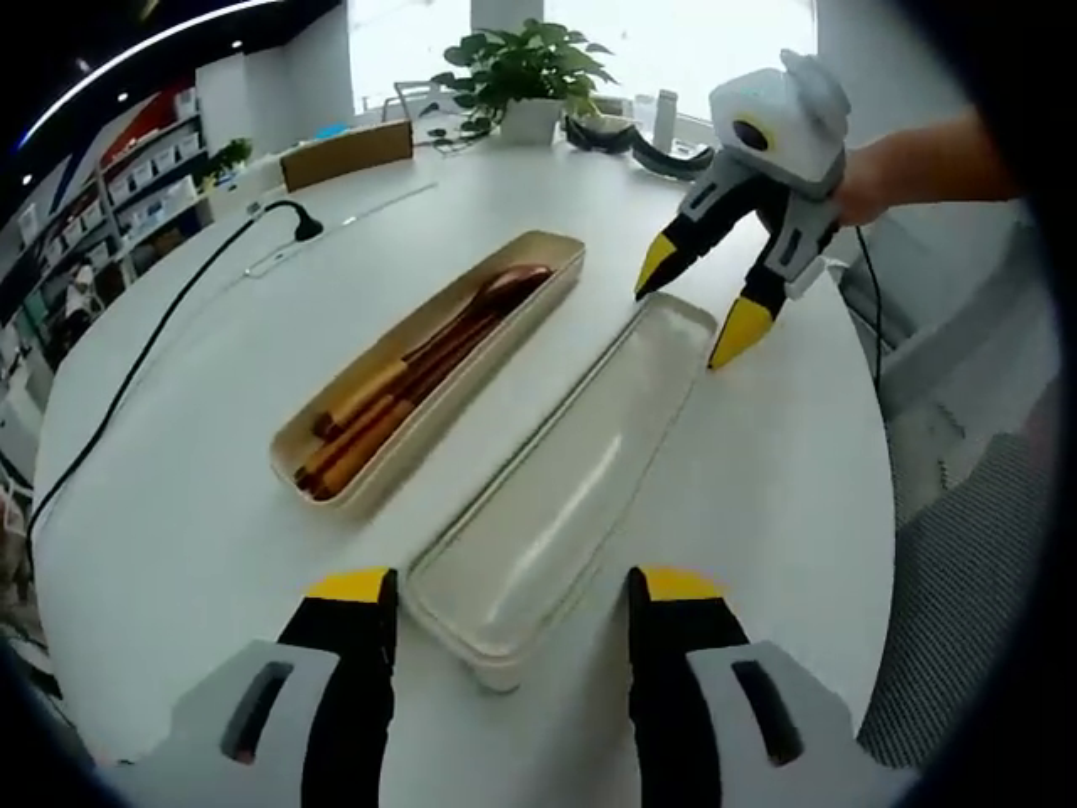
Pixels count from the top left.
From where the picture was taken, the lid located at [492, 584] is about 12 centimeters away.
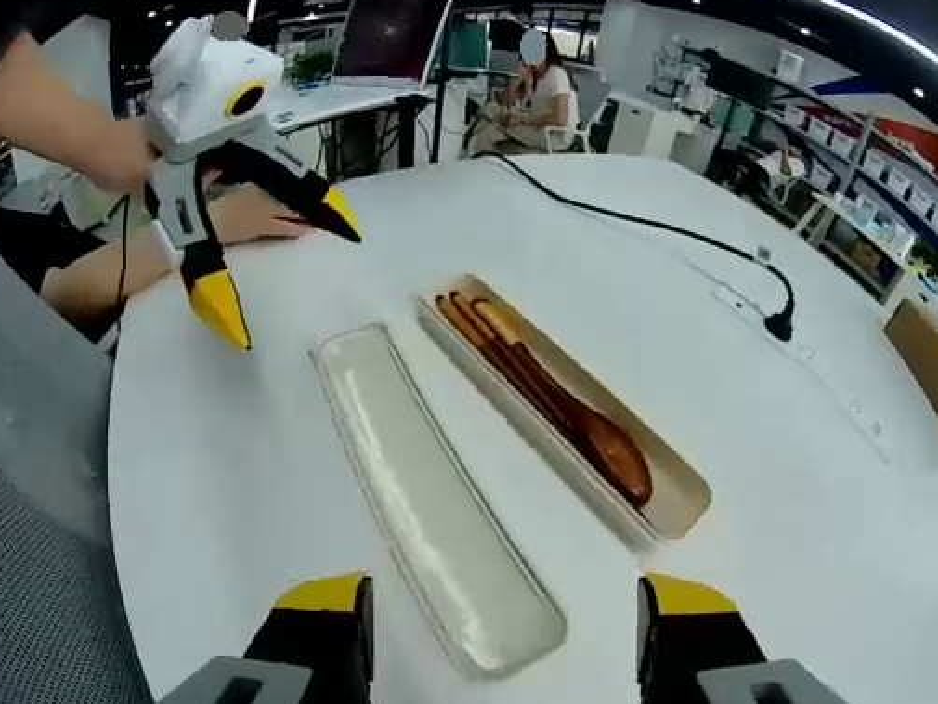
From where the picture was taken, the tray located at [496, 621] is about 16 centimeters away.
